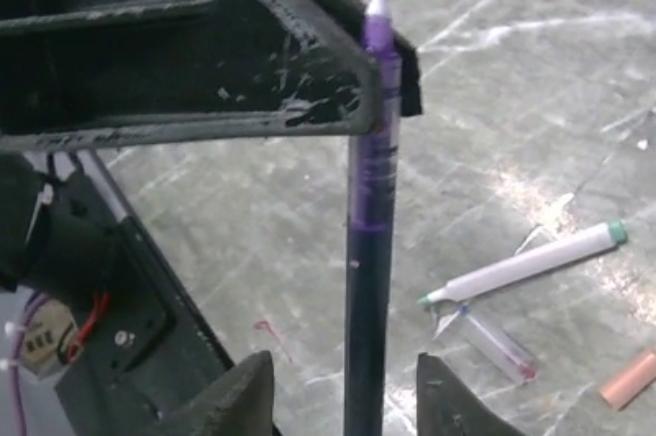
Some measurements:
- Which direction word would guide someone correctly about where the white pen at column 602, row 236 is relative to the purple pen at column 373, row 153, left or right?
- Right
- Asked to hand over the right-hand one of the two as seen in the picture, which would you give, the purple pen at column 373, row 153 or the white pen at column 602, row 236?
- The white pen
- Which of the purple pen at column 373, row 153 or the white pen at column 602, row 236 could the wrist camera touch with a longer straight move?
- The white pen
